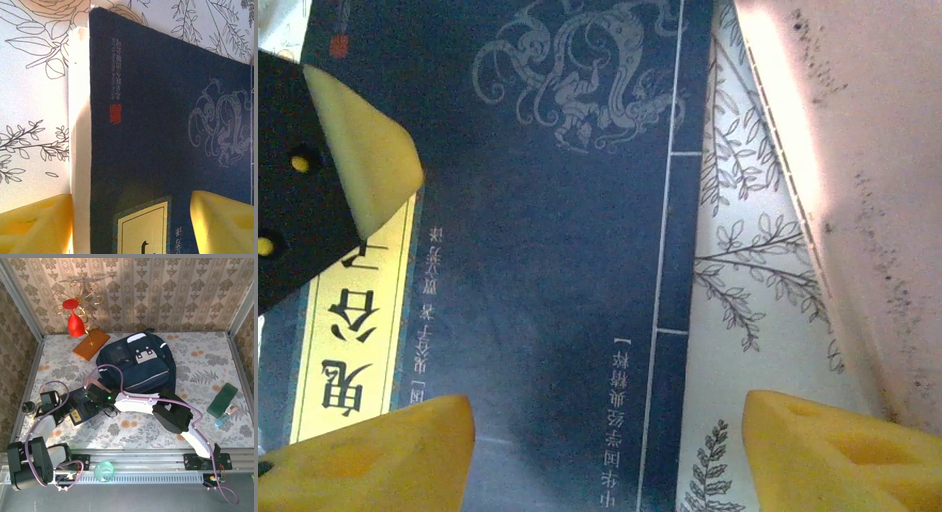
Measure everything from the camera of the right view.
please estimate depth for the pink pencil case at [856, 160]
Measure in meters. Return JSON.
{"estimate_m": 0.105}
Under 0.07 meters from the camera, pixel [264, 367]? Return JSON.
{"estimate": false}
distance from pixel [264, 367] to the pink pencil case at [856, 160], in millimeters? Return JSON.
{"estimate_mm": 187}
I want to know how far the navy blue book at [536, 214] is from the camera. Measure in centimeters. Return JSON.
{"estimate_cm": 12.8}
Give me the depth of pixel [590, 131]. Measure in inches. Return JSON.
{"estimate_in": 5.0}
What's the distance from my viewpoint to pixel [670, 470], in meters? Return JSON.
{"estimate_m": 0.112}
